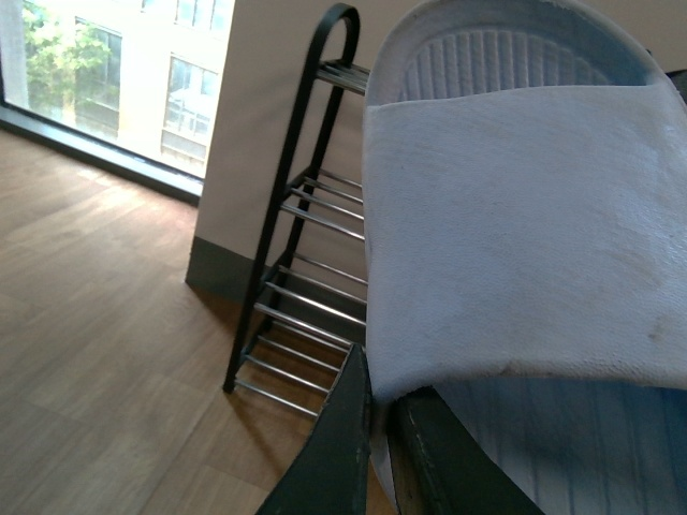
[request] Estimate the distance from the camera to point x=408, y=179.
[reply] Roughly 3.9 inches
[request] distance point x=616, y=33 and point x=408, y=179
[reply] Roughly 3.6 inches
[request] How far do you reckon point x=514, y=374 is from point x=369, y=138?
[reply] Roughly 2.7 inches
[request] quick q: point x=97, y=344 under 60 inches from the cam?
[reply] Yep
